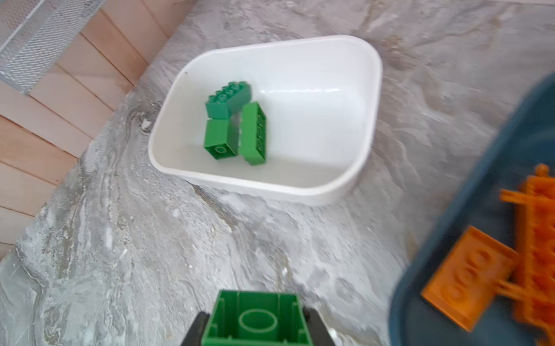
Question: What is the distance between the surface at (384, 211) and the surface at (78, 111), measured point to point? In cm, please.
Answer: 55 cm.

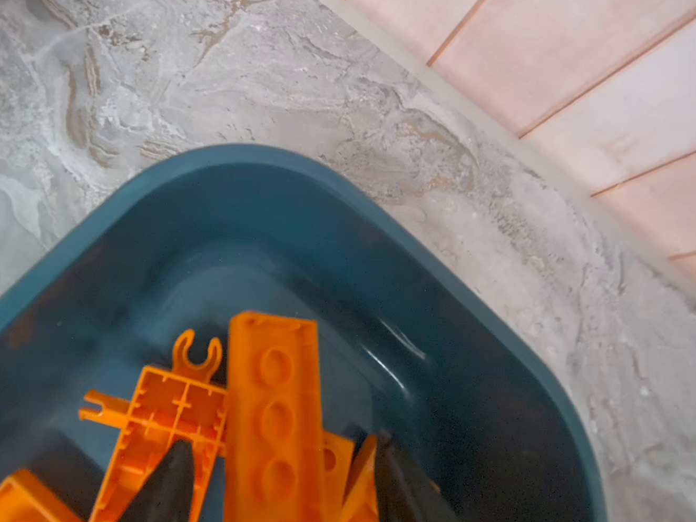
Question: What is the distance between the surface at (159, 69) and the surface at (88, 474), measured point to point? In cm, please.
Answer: 16 cm.

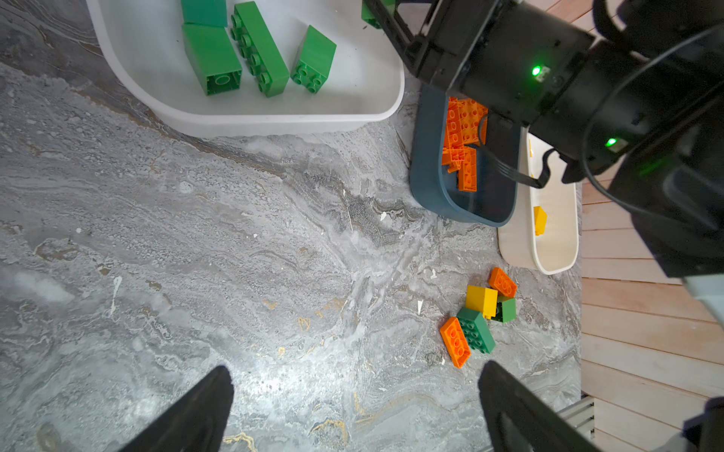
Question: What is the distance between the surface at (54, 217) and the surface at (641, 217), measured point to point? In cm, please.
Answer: 39 cm.

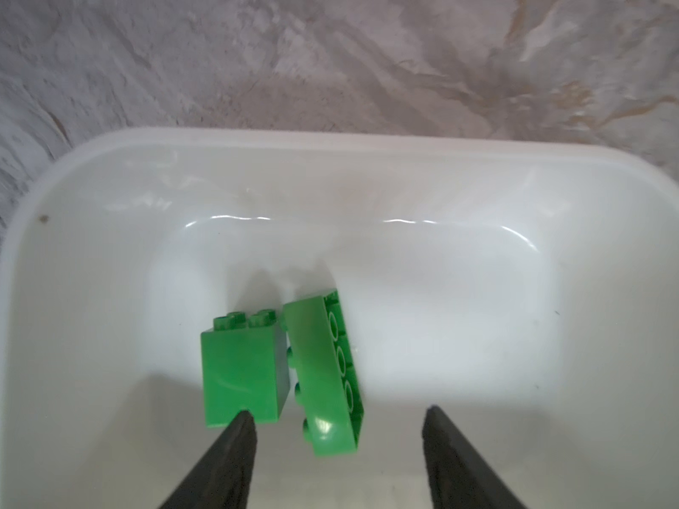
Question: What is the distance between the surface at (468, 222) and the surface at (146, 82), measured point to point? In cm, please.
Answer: 19 cm.

